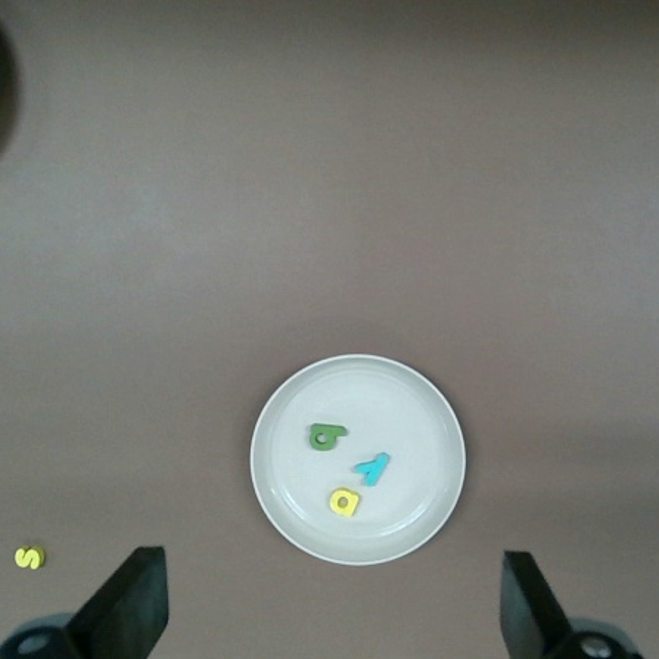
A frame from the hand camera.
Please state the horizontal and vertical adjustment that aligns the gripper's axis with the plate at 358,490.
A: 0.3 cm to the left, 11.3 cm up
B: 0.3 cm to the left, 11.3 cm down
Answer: B
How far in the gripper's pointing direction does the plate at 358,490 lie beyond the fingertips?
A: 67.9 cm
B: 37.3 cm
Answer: B
